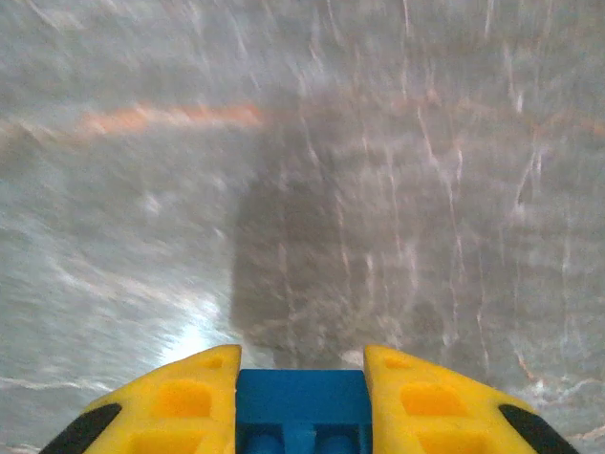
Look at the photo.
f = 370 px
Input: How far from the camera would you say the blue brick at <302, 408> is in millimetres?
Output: 74
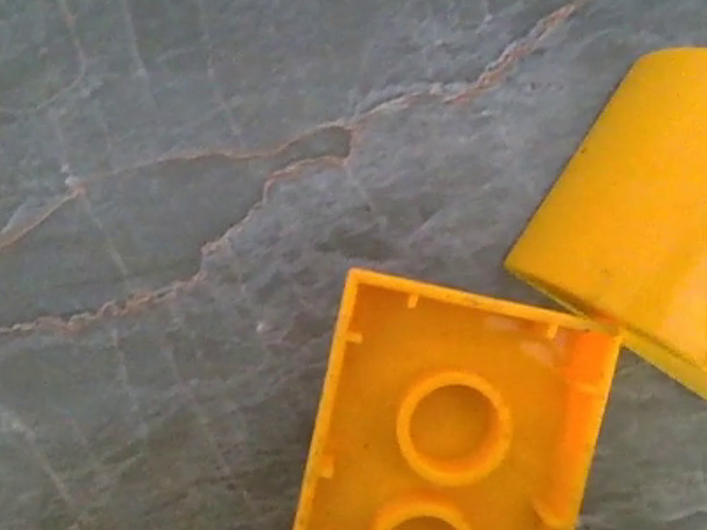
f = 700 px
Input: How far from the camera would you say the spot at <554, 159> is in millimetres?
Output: 92
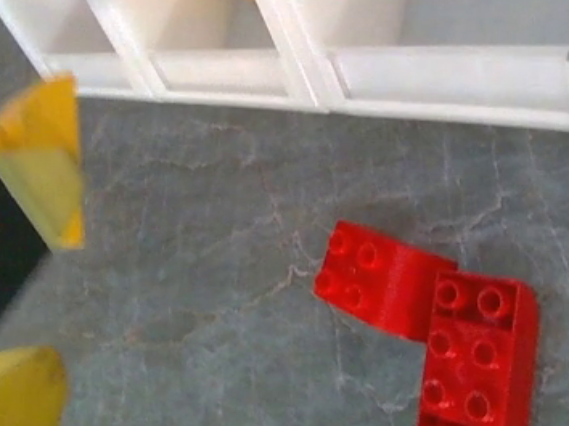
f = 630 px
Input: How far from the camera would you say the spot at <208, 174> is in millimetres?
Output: 348
